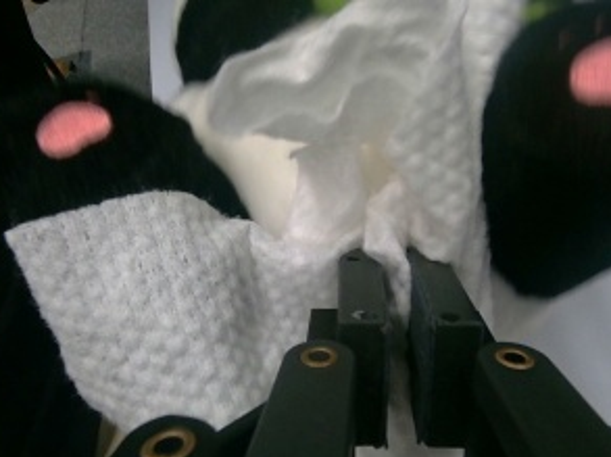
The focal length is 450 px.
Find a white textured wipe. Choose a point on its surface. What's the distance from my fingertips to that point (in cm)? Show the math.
Where the fingertips would meet: at (379, 277), depth ≈ 11.2 cm
White textured wipe: at (176, 289), depth ≈ 10.4 cm
Ahead = object depth - fingertip depth = 10.4 - 11.2 = -0.8 cm
Right of the fingertips ≈ -4.8 cm
Down from the fingertips ≈ 0.2 cm
Distance = √(ahead² + right² + down²) = √((-0.8)² + (-4.8)² + 0.2²) = 4.9 cm
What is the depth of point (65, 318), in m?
0.109
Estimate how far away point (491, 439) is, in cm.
6.6
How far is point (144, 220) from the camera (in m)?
0.108
